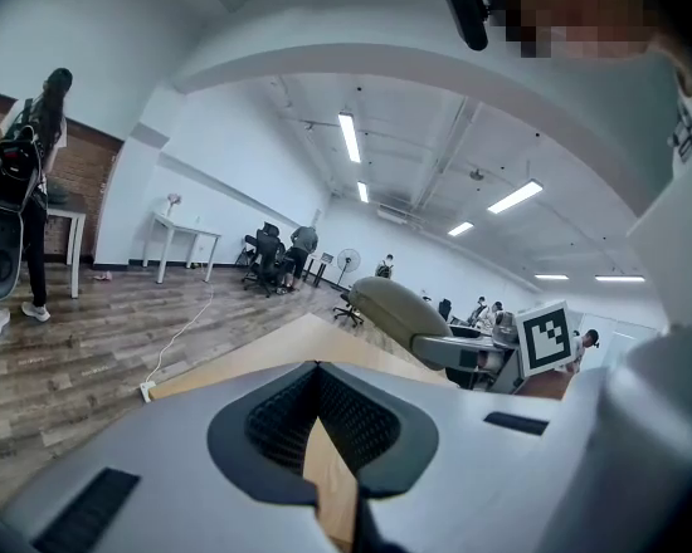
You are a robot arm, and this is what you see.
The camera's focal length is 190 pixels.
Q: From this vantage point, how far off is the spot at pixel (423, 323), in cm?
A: 22.9 cm.
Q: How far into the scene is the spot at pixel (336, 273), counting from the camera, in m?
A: It's roughly 6.068 m from the lens.
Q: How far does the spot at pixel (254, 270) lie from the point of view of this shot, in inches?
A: 109.0 in or so.
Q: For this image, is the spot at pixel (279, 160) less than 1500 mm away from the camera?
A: nope
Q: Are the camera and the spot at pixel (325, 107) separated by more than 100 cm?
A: yep
